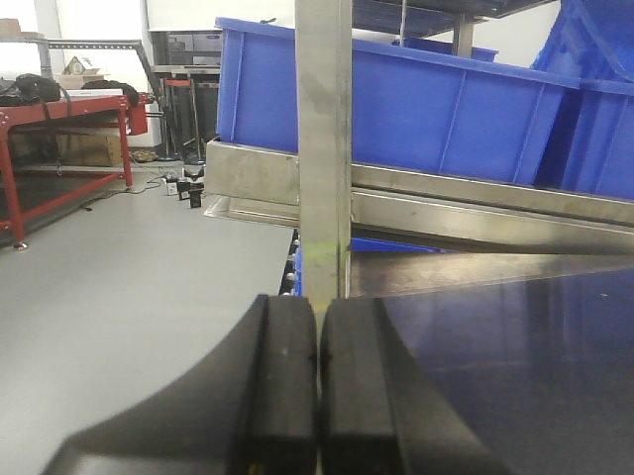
blue bins visible:
yes
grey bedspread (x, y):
not in view
